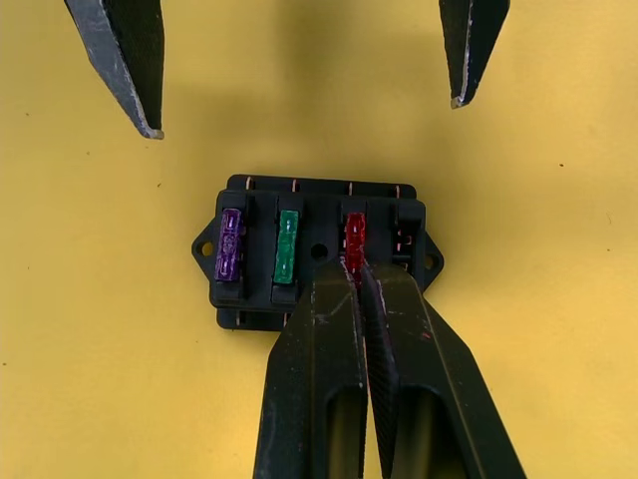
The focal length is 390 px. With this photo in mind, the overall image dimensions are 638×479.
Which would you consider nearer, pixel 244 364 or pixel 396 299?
pixel 396 299

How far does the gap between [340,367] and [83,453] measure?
11.3 centimetres

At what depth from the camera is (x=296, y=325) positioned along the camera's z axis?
0.229 ft

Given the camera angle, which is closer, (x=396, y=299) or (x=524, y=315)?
(x=396, y=299)

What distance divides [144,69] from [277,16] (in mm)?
72

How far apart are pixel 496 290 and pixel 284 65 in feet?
0.36

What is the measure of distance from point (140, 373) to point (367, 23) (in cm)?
14.8

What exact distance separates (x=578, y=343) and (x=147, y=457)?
143mm

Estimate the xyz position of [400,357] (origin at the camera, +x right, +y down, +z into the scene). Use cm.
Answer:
(1.3, 1.9, 6.2)

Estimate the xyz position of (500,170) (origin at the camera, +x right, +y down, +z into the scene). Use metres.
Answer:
(0.064, -0.024, 0.137)

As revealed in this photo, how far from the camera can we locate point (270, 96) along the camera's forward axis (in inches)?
5.60

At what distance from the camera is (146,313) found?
0.439ft

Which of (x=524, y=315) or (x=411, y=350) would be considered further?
(x=524, y=315)

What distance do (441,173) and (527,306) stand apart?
2.08 inches

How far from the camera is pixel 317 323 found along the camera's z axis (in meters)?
0.07

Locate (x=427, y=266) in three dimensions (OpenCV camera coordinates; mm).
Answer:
(36, 10, 130)

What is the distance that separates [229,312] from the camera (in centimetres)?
12.4

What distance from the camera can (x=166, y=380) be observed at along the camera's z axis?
5.07 inches

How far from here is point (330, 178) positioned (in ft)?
0.45

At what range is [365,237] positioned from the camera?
0.12m

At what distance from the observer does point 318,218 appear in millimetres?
121
